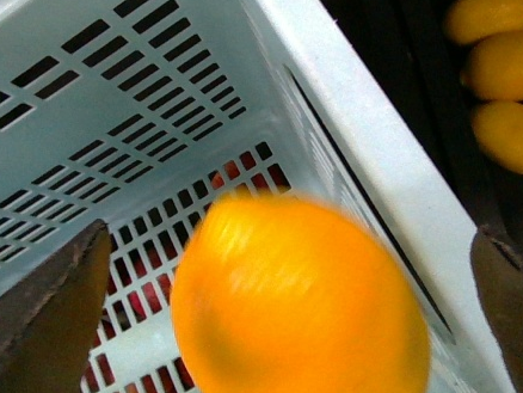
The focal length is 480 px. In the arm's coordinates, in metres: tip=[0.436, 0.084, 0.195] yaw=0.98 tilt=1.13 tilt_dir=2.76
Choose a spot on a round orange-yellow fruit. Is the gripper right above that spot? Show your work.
Round orange-yellow fruit: at (299, 312)
Going straight down, the gripper lands at: (337, 286)
Error right in the picture ≈ -0.010 m
Error up in the picture ≈ -0.007 m
Picture right, in the arm's axes = (cos(yaw), sin(yaw)) = (cos(0.98), sin(0.98)) = (0.557, 0.830)
Picture up, in the arm's axes = (-sin(yaw), cos(yaw)) = (-0.830, 0.557)
Move = error right · picture right + error up · picture up = -0.010 · (0.557, 0.830) + (-0.007) · (-0.830, 0.557) = (0.000, -0.012) m
New position = tip + move = (0.436, 0.084) + (0.000, -0.012) = (0.436, 0.072) m
Length of the move = √(0.000² + (-0.012)²) = 0.012 m
Lined up (within 0.02 m)? 0.012 < 0.02, so yes
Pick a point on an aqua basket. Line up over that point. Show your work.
Aqua basket: at (348, 92)
Going straight down, the gripper lands at: (337, 286)
Error right in the picture ≈ 0.012 m
Error up in the picture ≈ 0.049 m
Picture right, in the arm's axes = (cos(yaw), sin(yaw)) = (cos(0.98), sin(0.98)) = (0.557, 0.830)
Picture up, in the arm's axes = (-sin(yaw), cos(yaw)) = (-0.830, 0.557)
Move = error right · picture right + error up · picture up = 0.012 · (0.557, 0.830) + 0.049 · (-0.830, 0.557) = (-0.034, 0.037) m
New position = tip + move = (0.436, 0.084) + (-0.034, 0.037) = (0.402, 0.121) m
Length of the move = √((-0.034)² + 0.037²) = 0.050 m
Lined up already (within 0.02 m)? 0.050 ≥ 0.02, so no
